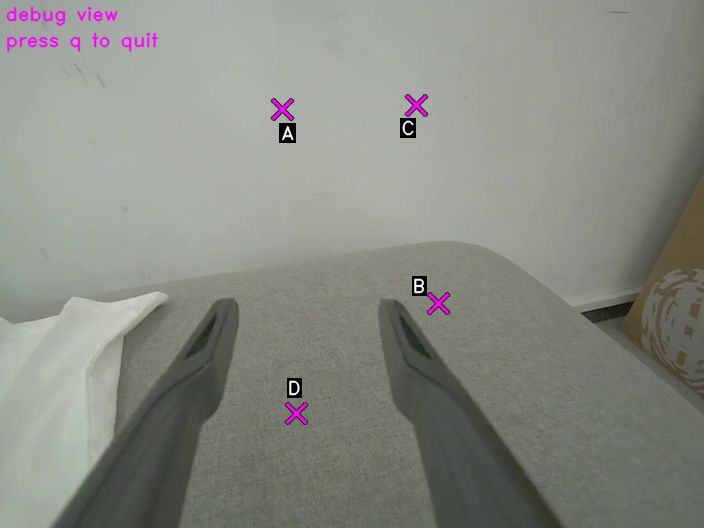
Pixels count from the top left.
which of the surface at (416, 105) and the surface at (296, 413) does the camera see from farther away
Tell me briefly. It would be the surface at (416, 105).
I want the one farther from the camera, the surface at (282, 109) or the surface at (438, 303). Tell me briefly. It would be the surface at (282, 109).
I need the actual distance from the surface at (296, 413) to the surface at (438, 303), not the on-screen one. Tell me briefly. Roughly 7.0 inches in a straight line.
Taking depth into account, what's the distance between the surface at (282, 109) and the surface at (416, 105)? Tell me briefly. Roughly 7.3 inches.
